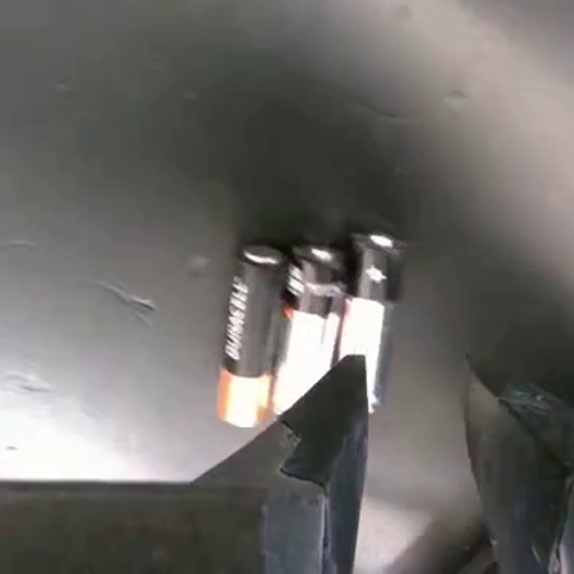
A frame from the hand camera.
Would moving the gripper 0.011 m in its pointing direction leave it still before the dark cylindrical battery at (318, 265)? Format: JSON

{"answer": true}

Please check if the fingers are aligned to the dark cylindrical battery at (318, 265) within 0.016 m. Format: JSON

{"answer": false}

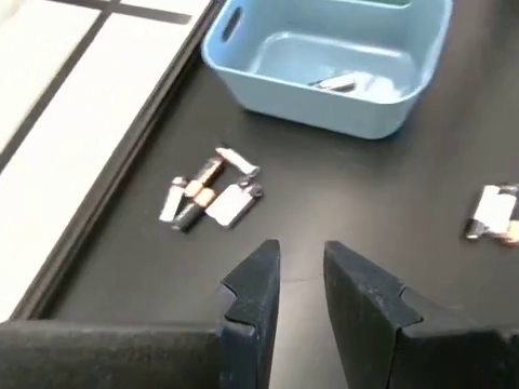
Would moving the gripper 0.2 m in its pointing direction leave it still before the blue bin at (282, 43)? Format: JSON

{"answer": true}

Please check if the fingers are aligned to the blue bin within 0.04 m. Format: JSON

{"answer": false}

